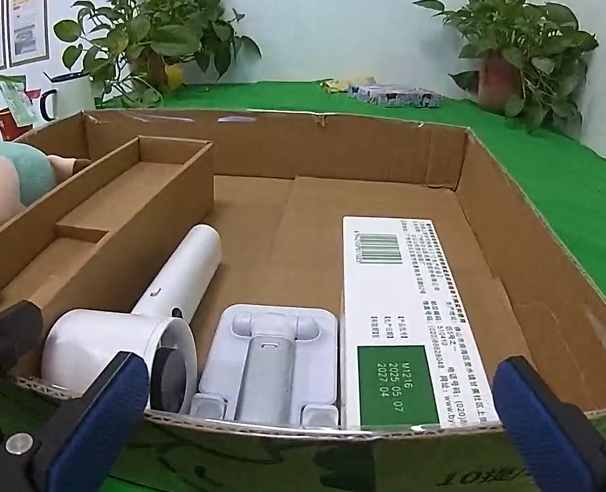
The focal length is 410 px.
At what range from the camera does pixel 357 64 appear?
1.06m

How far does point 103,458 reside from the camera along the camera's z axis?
0.251ft

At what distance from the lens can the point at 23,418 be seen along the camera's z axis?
12.2cm

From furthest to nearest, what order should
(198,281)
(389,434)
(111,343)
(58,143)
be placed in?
(58,143) → (198,281) → (111,343) → (389,434)

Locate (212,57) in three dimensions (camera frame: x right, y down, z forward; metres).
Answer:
(-0.253, -0.512, 1.020)

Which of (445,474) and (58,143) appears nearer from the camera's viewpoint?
(445,474)

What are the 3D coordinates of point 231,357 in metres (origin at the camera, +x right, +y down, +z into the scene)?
(-0.035, 0.054, 0.193)

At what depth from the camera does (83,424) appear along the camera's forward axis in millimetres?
72

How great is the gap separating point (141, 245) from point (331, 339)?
12.4cm

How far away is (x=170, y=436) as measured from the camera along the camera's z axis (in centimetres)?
11.0

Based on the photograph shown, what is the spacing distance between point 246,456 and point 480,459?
0.07m

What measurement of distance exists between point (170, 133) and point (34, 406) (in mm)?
357

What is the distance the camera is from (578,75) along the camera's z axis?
71.6 cm

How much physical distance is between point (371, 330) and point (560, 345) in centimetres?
10.2

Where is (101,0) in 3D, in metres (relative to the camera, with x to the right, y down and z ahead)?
(-0.658, -0.783, 1.033)

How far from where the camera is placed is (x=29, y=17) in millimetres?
1073

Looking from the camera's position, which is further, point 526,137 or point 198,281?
point 526,137

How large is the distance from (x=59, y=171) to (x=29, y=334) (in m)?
0.19

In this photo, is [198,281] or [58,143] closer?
[198,281]

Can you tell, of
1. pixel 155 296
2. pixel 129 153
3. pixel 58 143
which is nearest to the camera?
pixel 155 296

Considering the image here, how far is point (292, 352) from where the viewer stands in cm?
18.9

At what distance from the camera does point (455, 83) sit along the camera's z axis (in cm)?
104.0

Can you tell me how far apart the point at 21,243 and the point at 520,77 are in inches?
37.92
